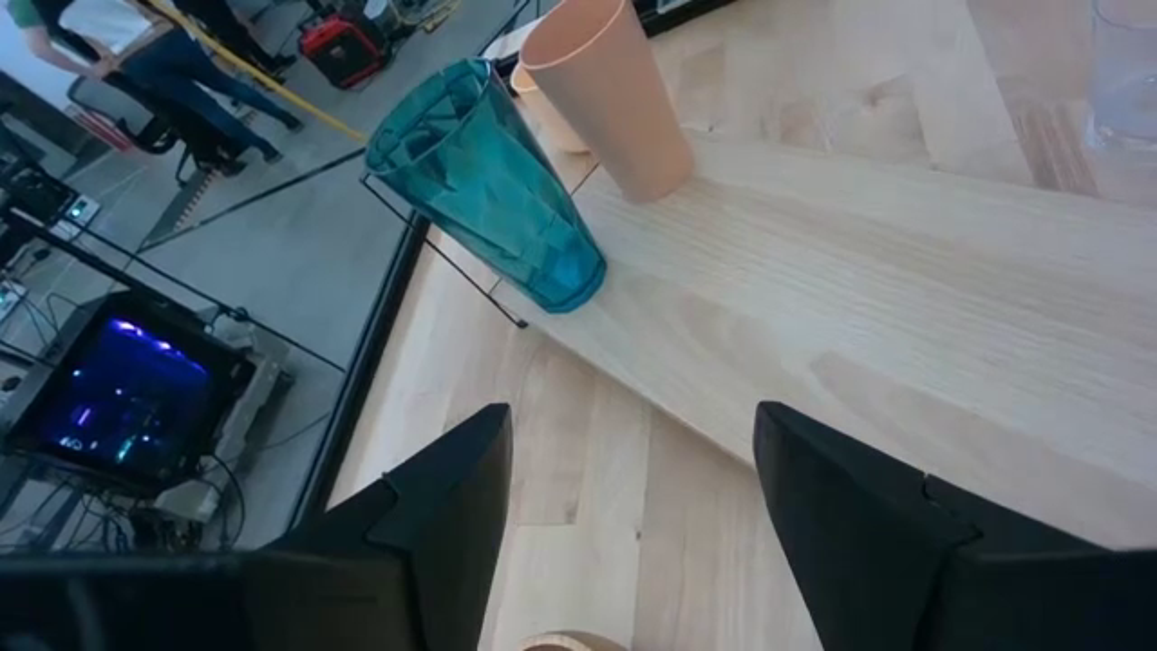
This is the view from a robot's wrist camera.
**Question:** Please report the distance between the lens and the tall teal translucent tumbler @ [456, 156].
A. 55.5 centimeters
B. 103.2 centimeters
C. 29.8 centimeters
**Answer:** C

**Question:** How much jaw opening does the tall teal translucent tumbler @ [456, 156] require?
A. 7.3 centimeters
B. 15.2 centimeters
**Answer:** A

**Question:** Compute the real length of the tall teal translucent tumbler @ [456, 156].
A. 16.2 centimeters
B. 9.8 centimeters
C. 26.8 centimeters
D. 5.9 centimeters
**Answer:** A

